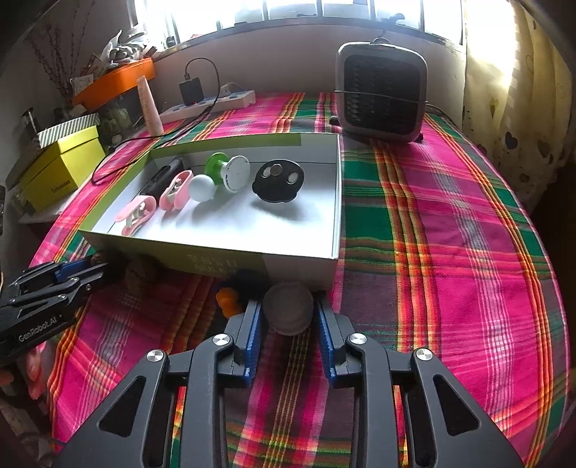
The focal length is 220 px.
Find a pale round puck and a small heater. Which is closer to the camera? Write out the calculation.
Pale round puck: pixel (288, 302), depth ≈ 11.1 cm
Small heater: pixel (381, 80), depth ≈ 19.1 cm
Compare the depths: 11.1 < 19.1
Answer: pale round puck
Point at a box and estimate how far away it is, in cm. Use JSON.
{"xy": [225, 234], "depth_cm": 16.9}
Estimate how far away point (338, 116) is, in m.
0.255
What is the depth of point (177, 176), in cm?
20.7
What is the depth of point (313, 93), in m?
0.445
